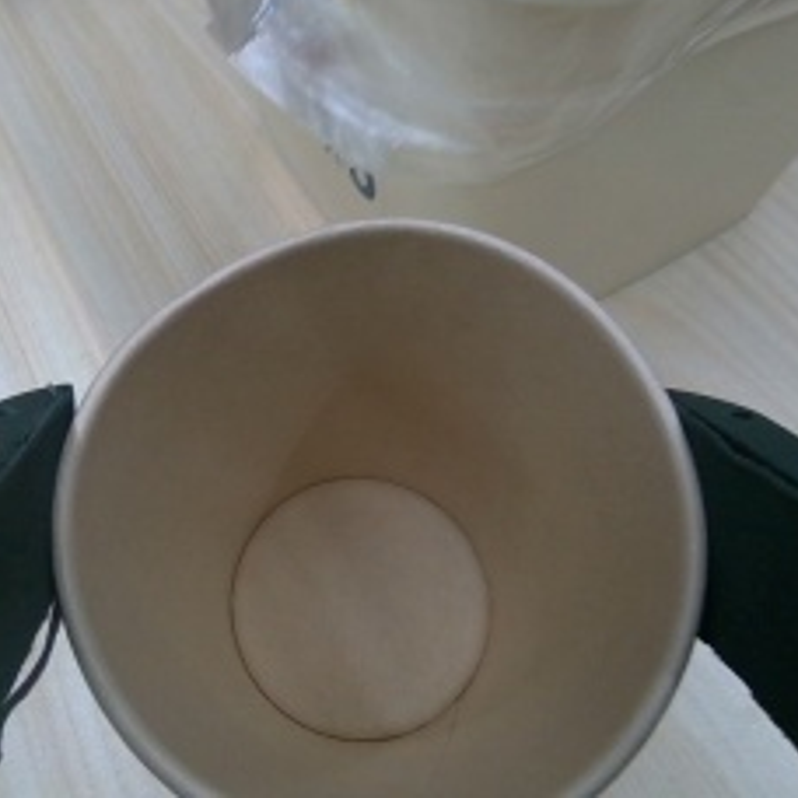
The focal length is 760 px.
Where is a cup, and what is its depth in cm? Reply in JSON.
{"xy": [372, 537], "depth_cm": 15.2}
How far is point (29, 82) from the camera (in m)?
0.31
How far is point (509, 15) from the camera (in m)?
0.13
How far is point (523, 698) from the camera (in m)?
0.10
